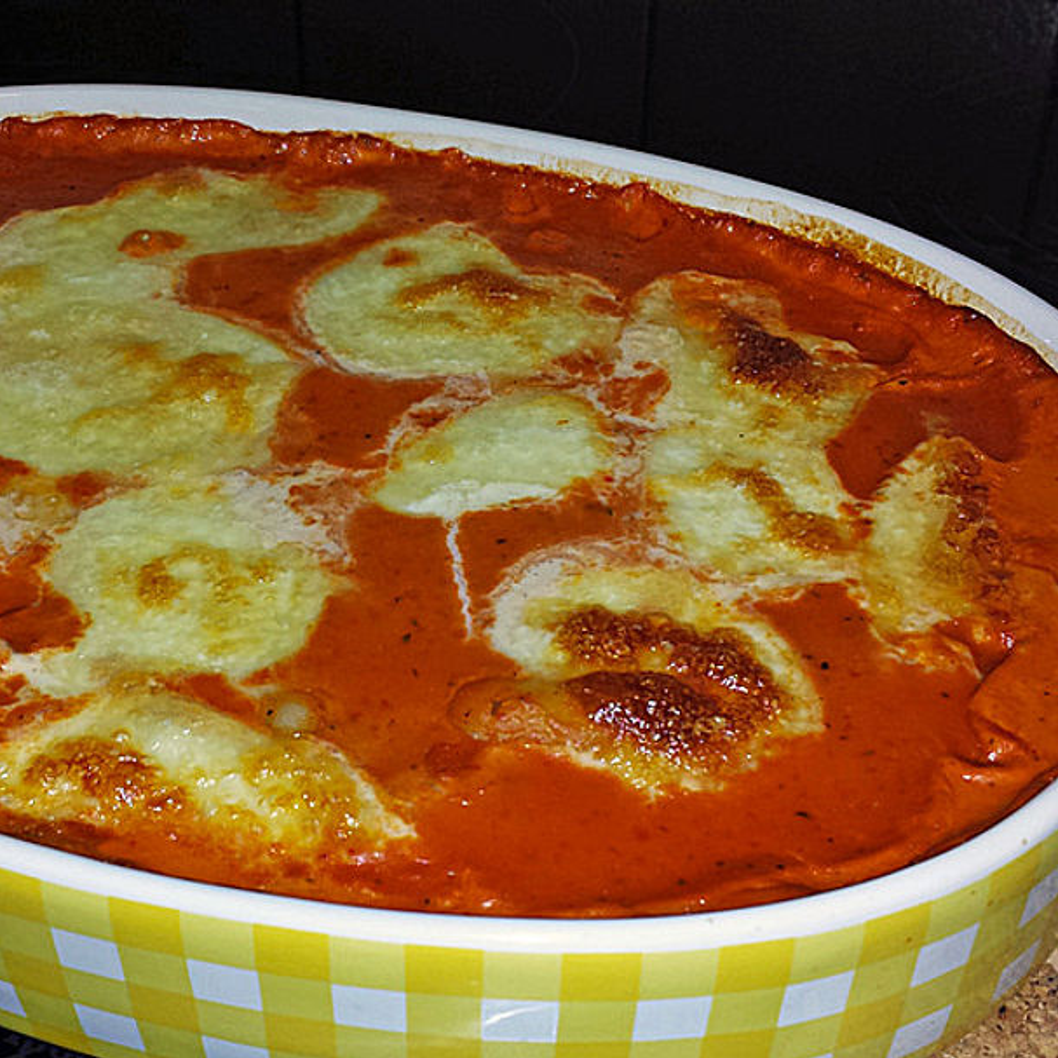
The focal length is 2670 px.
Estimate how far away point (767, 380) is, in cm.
52.4
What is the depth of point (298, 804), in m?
0.447
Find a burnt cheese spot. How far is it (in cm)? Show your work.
Position in the image: (657, 712)
Edge pixels: (563, 684), (743, 736)
Span in the image = √((743 - 563)² + (736 - 684)²) = 187 px
True span ≈ 3.2 cm
Distance from the camera = focal length × true span / span in the image = 2670 × 3.2 / 187 = 45.7 cm
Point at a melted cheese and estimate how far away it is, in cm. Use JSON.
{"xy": [28, 361], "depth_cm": 54.0}
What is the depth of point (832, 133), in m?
0.681
